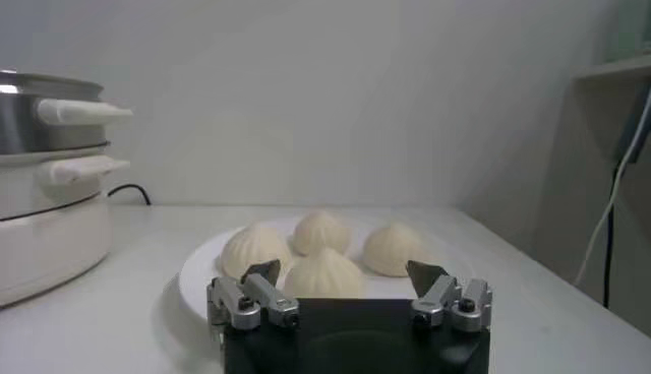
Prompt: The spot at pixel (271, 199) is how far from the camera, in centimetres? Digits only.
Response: 70.6

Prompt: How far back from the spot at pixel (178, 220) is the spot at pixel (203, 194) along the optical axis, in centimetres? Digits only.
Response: 10.6

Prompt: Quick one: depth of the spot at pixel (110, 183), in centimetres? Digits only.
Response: 69.9

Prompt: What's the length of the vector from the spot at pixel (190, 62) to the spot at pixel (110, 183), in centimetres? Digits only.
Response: 30.5

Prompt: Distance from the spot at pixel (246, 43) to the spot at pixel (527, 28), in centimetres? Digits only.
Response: 53.5

